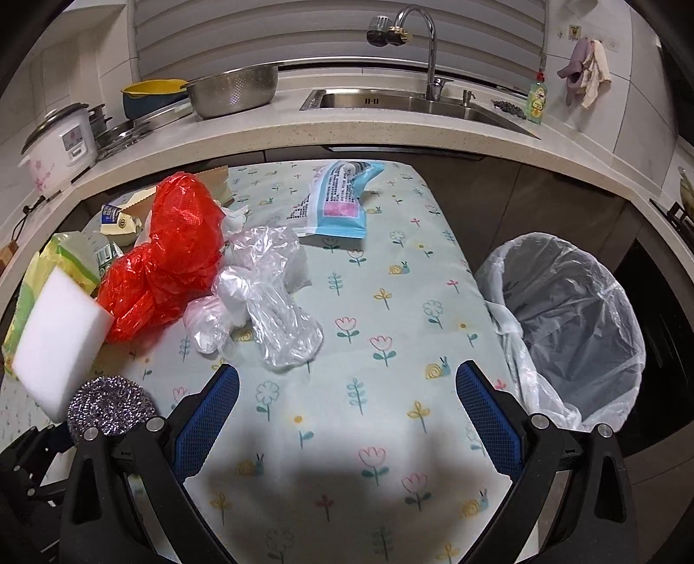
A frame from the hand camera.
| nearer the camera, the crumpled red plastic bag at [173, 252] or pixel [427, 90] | The crumpled red plastic bag at [173, 252] |
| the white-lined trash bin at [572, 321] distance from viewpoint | 11.7 in |
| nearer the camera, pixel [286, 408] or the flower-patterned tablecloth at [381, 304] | Pixel [286, 408] |
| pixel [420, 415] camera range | 5.8 in |
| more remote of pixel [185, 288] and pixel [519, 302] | Pixel [519, 302] |
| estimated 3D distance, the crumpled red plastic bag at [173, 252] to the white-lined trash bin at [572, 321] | 18.9 in |
